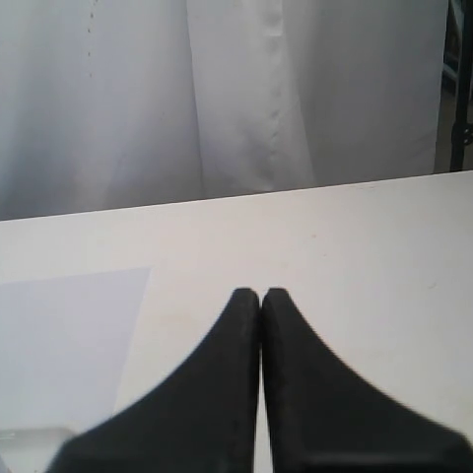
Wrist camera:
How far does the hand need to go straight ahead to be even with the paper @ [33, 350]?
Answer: Around 289 millimeters forward.
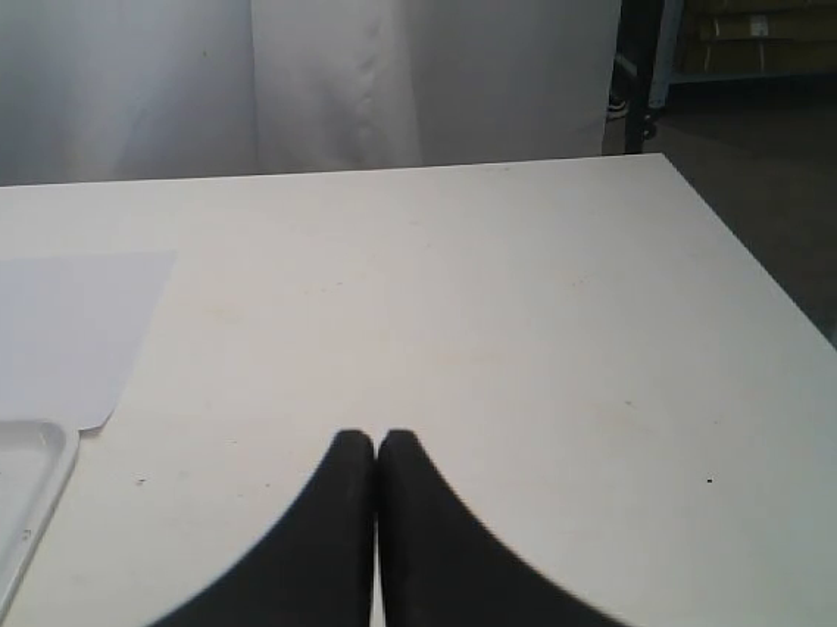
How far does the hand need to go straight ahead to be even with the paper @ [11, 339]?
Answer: Around 343 millimeters forward.
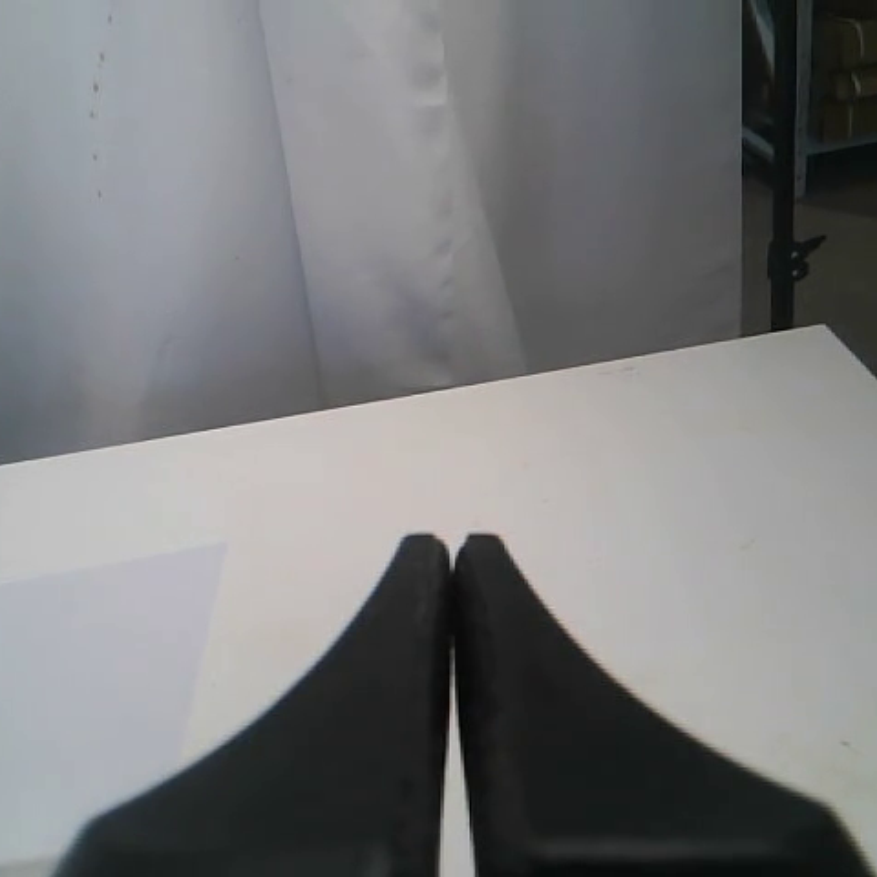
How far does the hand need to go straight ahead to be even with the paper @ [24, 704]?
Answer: Around 279 millimeters forward.
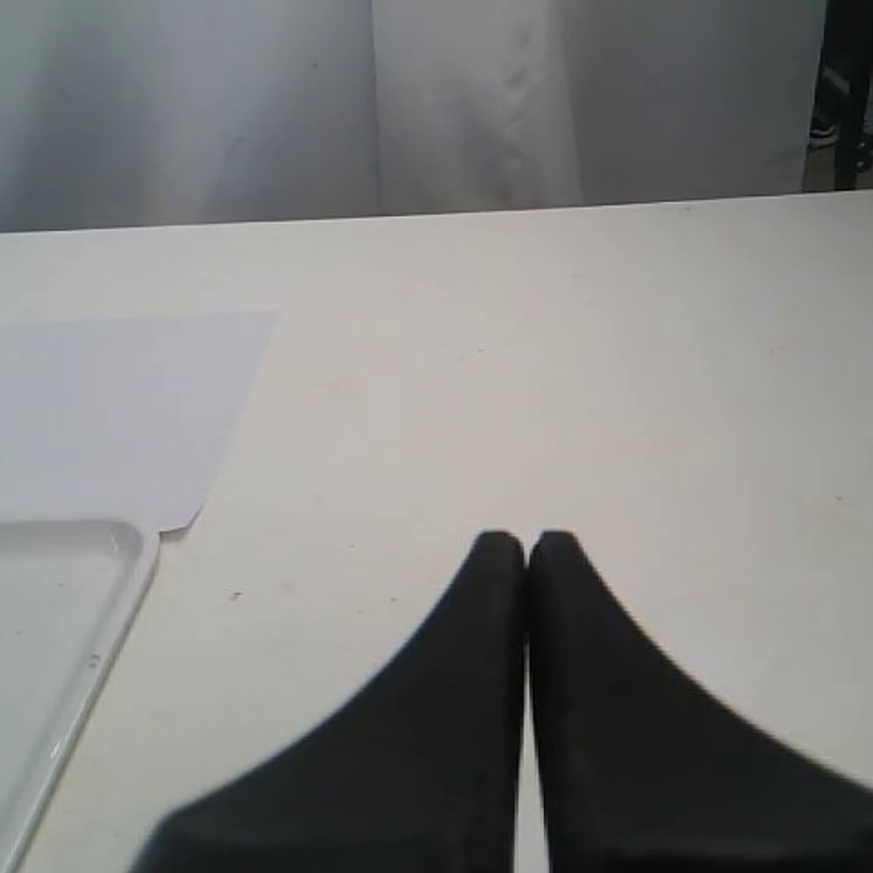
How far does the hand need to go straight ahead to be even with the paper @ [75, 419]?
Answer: Around 343 millimeters forward.
